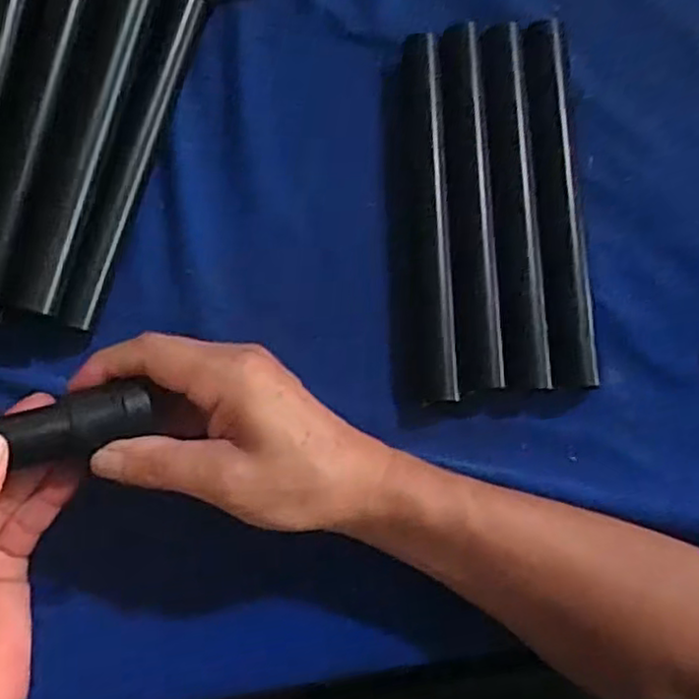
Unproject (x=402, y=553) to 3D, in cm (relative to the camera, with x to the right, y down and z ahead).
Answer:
(2.5, 9.7, 32.2)

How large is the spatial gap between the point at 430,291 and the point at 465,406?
0.07m

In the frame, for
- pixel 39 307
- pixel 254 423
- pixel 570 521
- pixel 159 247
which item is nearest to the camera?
pixel 254 423

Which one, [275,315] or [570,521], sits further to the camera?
[275,315]

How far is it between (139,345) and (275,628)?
184 millimetres

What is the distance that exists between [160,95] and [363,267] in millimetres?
156

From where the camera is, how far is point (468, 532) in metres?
0.30

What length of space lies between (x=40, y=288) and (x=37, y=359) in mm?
43

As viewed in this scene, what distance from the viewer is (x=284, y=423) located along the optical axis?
0.29 metres

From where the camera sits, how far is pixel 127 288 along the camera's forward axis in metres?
0.39

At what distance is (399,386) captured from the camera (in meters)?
0.37

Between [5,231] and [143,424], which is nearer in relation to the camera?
[143,424]

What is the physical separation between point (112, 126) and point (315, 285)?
0.14 m

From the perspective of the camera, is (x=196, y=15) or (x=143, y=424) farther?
(x=196, y=15)

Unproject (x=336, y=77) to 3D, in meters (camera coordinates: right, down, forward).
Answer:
(-0.008, -0.167, 0.416)

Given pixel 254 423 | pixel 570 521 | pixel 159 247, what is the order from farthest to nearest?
pixel 159 247, pixel 570 521, pixel 254 423

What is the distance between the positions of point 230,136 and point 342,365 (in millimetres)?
154

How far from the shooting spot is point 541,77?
399mm

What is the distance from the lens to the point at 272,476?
286 millimetres

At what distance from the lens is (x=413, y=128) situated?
0.40m

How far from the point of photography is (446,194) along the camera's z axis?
38.4 cm

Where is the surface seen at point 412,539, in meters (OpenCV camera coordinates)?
(0.029, 0.088, 0.313)

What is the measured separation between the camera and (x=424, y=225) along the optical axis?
1.262 feet
